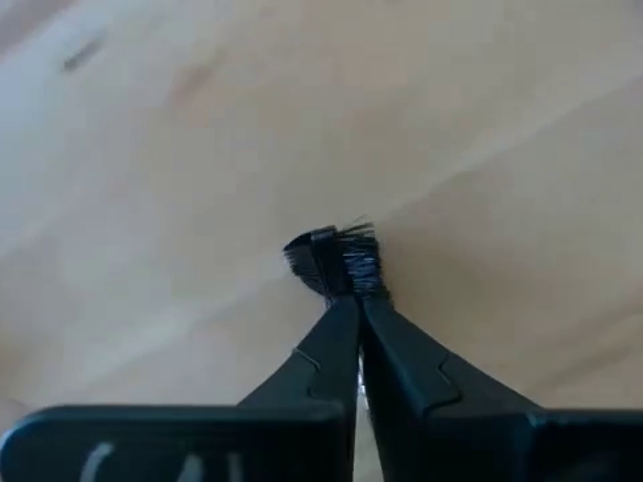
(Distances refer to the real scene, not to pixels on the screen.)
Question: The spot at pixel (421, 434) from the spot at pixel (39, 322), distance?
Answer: It's about 10.8 cm.

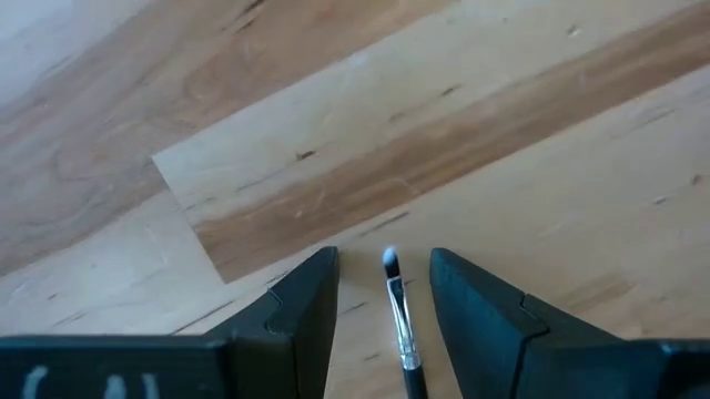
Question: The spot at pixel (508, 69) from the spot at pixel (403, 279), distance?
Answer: It's about 6.7 cm.

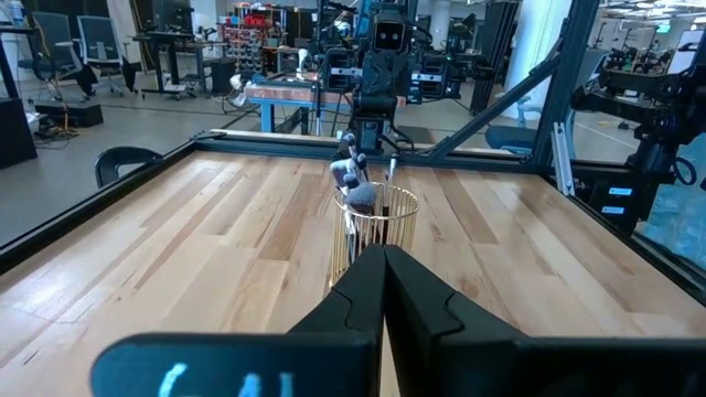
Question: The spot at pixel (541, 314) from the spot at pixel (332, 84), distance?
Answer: It's about 42.9 cm.

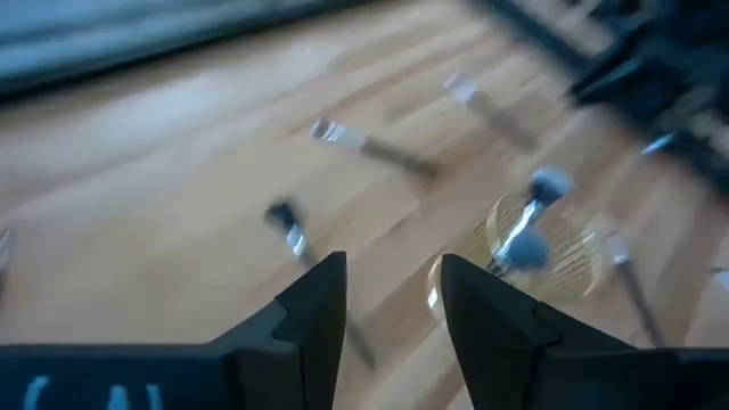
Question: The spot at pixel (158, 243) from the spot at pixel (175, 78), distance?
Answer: It's about 17.9 cm.

